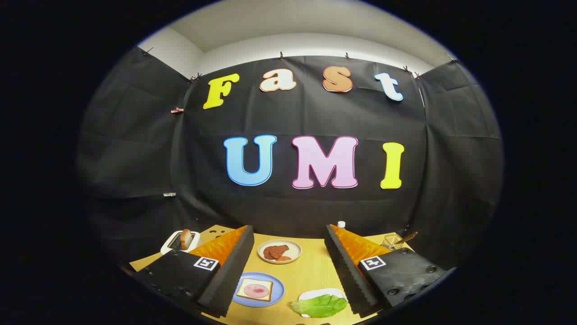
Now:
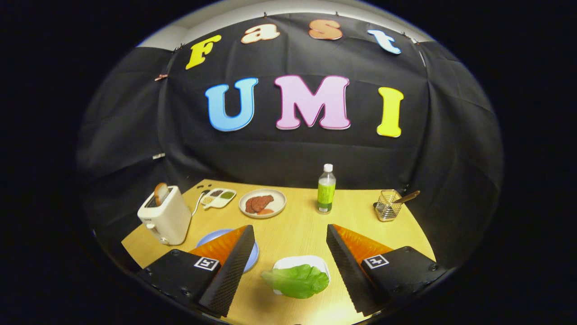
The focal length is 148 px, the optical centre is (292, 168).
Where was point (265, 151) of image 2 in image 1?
[280, 206]
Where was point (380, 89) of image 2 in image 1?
[384, 145]
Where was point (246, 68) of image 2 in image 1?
[265, 121]
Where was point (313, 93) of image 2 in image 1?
[327, 155]
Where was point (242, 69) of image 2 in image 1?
[261, 121]
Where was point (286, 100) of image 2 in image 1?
[302, 161]
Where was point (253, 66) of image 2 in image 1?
[271, 119]
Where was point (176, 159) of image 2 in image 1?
[187, 201]
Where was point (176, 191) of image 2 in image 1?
[199, 237]
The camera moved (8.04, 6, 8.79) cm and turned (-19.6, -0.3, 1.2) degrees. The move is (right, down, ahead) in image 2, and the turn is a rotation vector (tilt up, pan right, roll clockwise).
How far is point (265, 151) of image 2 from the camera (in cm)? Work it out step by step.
In image 1: (280, 206)
Lens distortion: too large to triangulate
Estimated depth ≈ 74.8 cm
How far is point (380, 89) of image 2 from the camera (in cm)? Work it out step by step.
In image 1: (384, 145)
Lens distortion: too large to triangulate
Estimated depth ≈ 53.2 cm
